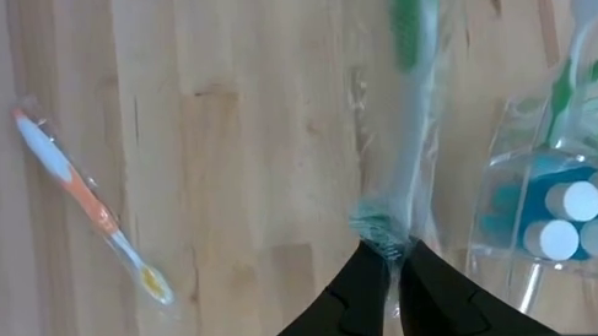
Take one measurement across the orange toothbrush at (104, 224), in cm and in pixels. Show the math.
True size ≈ 18.6 cm
Edge pixels: (13, 110), (168, 303)
Size in the image = √((168 − 13)² + (303 − 110)²) = 248 px
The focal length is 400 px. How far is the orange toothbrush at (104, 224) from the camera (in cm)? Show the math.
Depth = focal length × true size / size in the image = 400 × 18.6 / 248 = 30.0 cm
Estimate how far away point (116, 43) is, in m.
0.305
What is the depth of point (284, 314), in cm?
30.1
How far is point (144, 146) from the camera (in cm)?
30.2
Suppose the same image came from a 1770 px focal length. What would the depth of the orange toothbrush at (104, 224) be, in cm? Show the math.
Depth = focal length × true size / size in the image = 1770 × 18.6 / 248 = 132.8 cm
